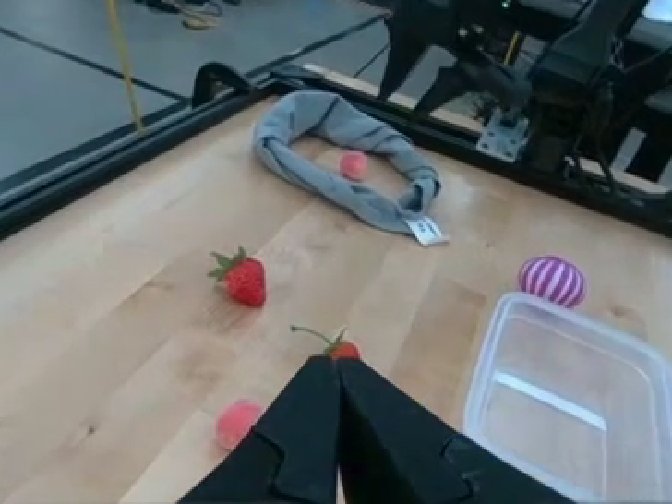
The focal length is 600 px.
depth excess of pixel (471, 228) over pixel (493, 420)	231 mm
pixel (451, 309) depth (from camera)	507 mm
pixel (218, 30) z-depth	4061 mm
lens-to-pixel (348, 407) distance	86 mm
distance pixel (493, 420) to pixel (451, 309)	119 mm
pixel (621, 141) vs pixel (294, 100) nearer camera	Pixel (294, 100)
